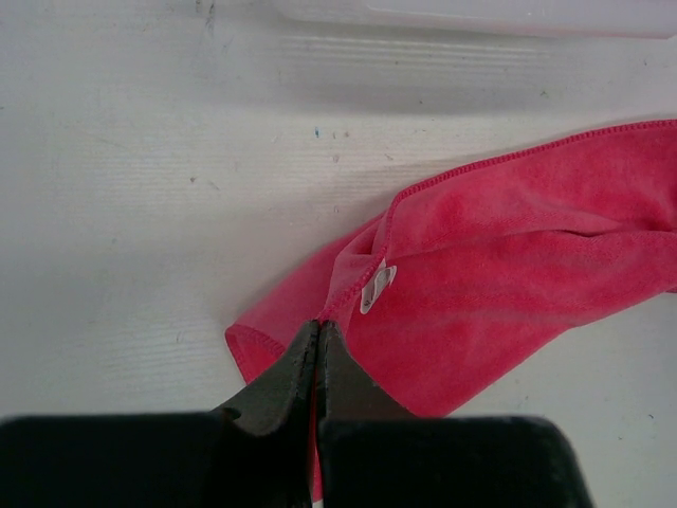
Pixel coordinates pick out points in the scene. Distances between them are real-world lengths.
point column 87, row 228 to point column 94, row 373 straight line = 8.3 cm.
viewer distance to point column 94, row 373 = 23.4 cm.
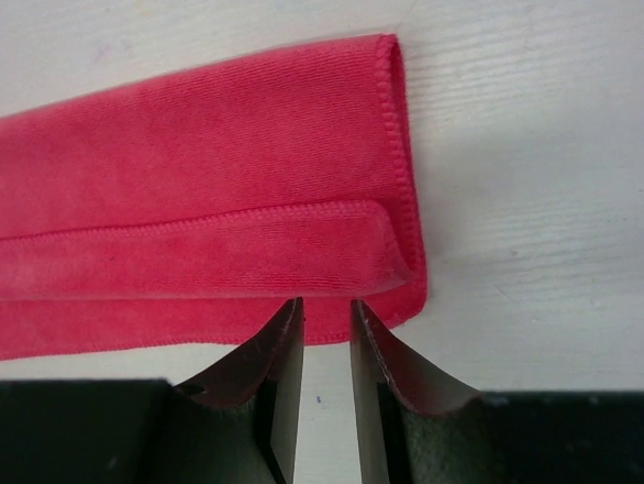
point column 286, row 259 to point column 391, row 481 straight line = 14.0 cm.
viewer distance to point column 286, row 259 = 20.3 cm.
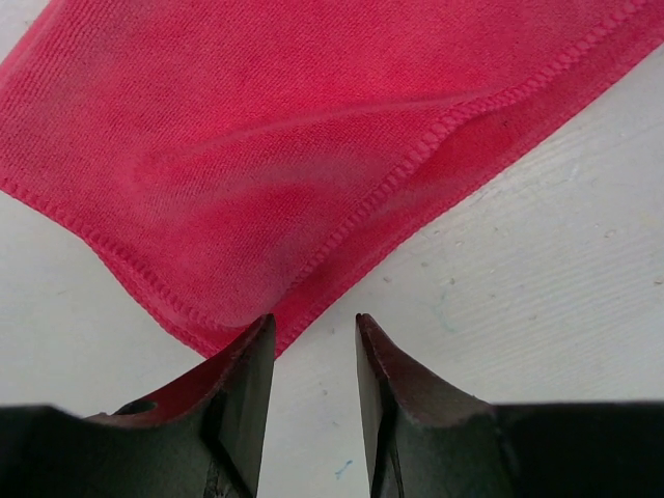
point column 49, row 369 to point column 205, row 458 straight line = 19.3 cm.
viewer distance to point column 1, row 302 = 19.2 cm.
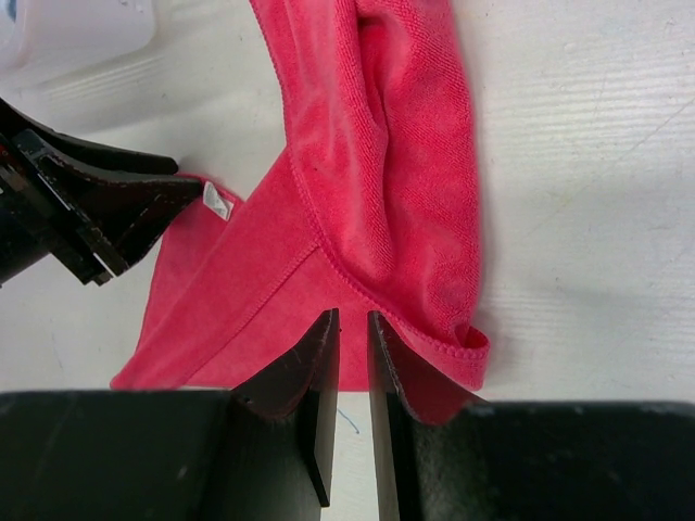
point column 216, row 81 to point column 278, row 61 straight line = 5.9 cm.
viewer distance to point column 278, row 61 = 26.2 cm.
